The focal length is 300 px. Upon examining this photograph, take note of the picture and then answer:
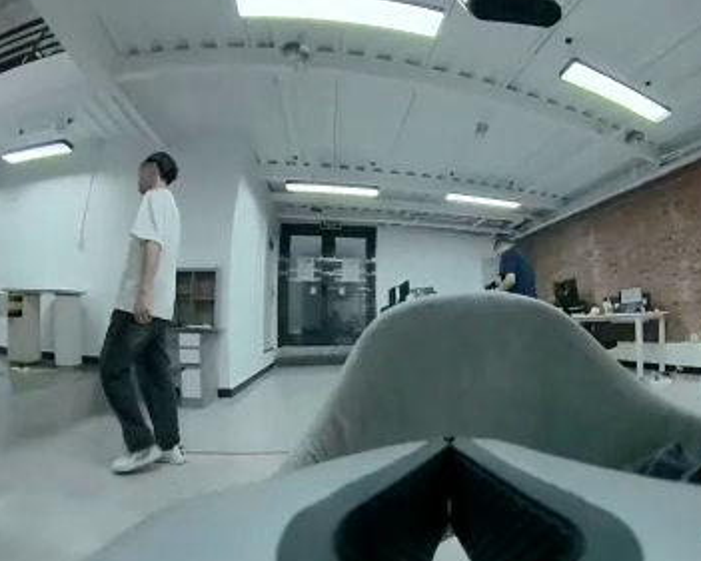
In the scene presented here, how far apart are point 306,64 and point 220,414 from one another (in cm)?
292.4

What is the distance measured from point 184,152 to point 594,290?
586.4cm

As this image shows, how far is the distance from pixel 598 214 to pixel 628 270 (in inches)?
41.22

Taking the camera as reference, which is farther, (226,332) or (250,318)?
(250,318)

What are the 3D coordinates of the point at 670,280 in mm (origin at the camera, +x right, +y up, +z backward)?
(3756, 31, -2282)

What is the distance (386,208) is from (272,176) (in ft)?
5.72

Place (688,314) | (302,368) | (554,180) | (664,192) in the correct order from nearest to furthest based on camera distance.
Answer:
(688,314)
(664,192)
(554,180)
(302,368)

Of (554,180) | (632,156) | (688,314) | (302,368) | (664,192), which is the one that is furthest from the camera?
(302,368)

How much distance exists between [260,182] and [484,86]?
3194mm

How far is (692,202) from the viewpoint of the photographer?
194.9 centimetres

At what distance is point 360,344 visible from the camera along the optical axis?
0.30 meters

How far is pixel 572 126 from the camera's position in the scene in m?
2.27

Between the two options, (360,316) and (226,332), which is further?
(360,316)

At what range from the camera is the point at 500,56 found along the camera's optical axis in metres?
1.95

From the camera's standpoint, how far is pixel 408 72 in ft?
7.27

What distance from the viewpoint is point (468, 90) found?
2.23 metres

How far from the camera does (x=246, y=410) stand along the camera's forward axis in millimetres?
2694

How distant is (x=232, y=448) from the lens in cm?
184.1

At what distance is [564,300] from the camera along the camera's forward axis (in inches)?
147.40

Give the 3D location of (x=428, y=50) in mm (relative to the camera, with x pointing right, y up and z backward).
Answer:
(516, 1890, -2066)

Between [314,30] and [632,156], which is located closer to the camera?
[314,30]

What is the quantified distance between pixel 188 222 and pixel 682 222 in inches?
224.16

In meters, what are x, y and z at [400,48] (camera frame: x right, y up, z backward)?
(0.291, 1.886, -2.097)
